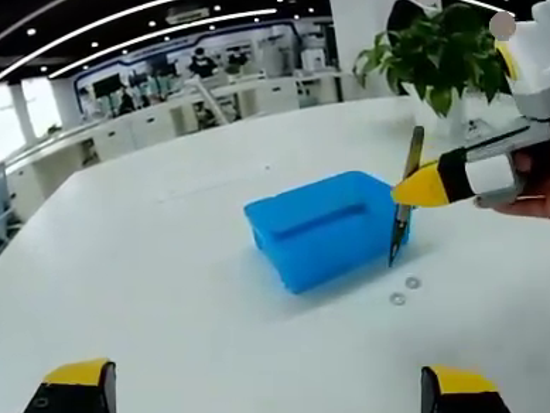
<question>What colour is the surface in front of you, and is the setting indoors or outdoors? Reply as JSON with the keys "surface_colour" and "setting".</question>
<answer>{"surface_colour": "white", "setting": "indoors"}</answer>
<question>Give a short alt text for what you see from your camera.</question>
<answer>Gripper holding a pointed metal tool beside a blue bin</answer>
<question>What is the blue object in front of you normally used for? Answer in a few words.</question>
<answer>Holding or storing small items</answer>
<question>Tell which is farther away: the spot at pixel 289,94 or the tweezers seen at 412,154.</question>
<answer>It would be the spot at pixel 289,94.</answer>
<question>Give the 3D distance separating the tweezers seen at 412,154 and the spot at pixel 173,67.</question>
<answer>About 5.397 meters, straight-line.</answer>
